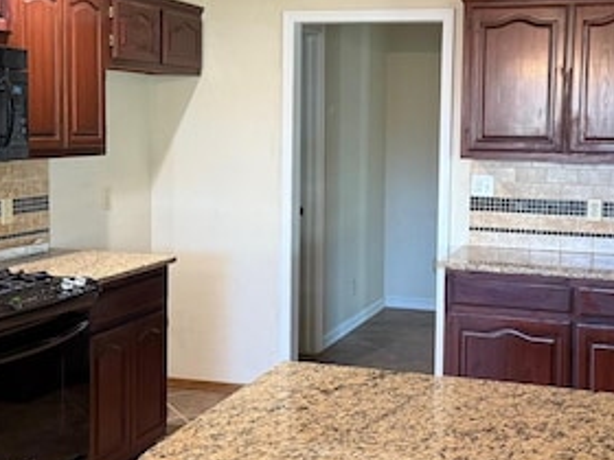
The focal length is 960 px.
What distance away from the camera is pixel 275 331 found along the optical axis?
17.4 ft

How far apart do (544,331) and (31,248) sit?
230 centimetres

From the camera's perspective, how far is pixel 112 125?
197 inches

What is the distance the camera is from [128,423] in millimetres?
4153

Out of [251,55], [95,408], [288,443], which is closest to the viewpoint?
[288,443]

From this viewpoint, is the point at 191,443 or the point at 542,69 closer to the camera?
the point at 191,443

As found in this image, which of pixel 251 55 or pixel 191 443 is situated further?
pixel 251 55

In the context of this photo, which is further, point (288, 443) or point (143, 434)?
point (143, 434)

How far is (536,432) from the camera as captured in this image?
1.91 metres

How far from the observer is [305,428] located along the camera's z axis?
193 cm

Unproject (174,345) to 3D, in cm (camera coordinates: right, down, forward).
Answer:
(-75, 65, 552)

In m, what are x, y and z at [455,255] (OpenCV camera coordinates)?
(0.70, 0.12, 4.49)

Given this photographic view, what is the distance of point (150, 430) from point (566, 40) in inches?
100

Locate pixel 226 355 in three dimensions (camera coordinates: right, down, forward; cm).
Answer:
(-44, 71, 542)

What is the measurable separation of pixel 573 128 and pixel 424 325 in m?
3.32

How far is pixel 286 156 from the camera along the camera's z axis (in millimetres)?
5168

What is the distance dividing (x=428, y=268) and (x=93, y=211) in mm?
3615

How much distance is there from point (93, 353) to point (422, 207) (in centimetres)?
438

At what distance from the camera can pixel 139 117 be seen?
5294mm

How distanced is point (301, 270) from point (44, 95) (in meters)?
2.51

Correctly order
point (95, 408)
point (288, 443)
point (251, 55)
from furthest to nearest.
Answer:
point (251, 55) → point (95, 408) → point (288, 443)

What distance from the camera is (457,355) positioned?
166 inches

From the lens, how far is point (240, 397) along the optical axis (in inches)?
84.9
